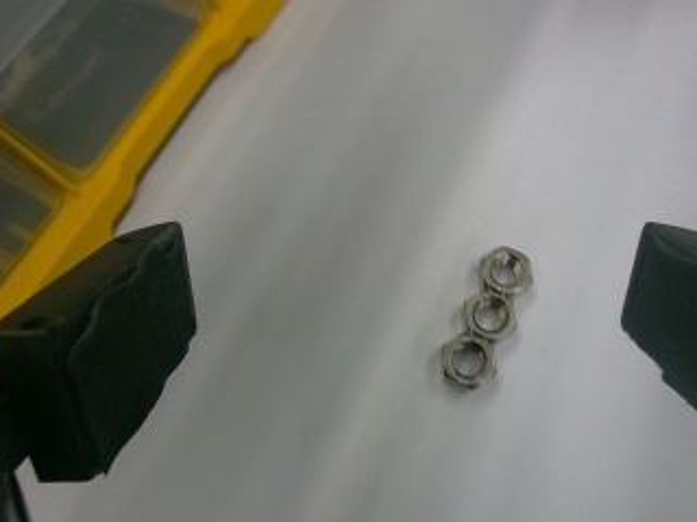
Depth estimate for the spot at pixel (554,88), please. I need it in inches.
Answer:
The spot at pixel (554,88) sits about 9.8 inches away.
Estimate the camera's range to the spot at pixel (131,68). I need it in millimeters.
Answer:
Maybe 223 millimeters.
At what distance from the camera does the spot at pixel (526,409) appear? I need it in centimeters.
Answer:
I'd estimate 19.1 centimeters.
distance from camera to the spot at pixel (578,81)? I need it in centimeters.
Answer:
The spot at pixel (578,81) sits about 24.9 centimeters away.
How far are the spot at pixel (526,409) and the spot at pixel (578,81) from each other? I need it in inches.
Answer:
Around 7.0 inches.
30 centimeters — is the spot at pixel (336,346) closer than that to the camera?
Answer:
yes
